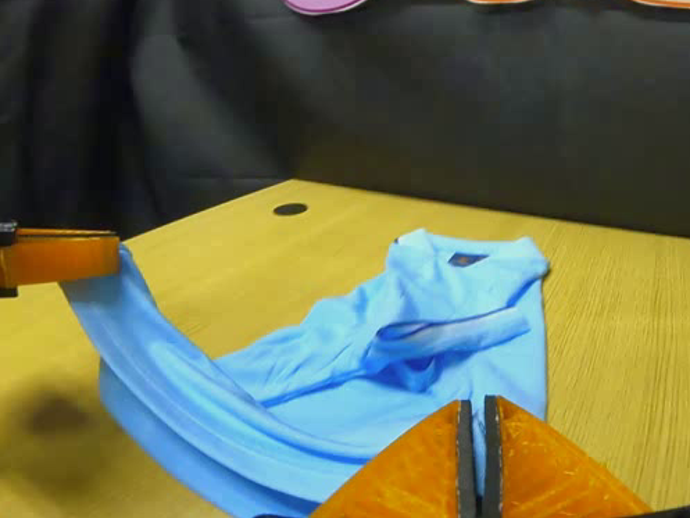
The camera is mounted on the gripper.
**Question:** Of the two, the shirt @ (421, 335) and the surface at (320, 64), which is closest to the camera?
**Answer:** The shirt @ (421, 335).

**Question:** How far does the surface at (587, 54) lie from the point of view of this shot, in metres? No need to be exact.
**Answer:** 0.44 m.

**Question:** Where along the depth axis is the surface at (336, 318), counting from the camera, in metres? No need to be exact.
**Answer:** 0.40 m.

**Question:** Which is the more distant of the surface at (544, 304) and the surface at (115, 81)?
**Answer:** The surface at (115, 81).

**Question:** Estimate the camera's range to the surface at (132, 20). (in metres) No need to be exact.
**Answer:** 0.80 m.

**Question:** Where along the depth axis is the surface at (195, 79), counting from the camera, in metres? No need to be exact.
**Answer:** 0.85 m.

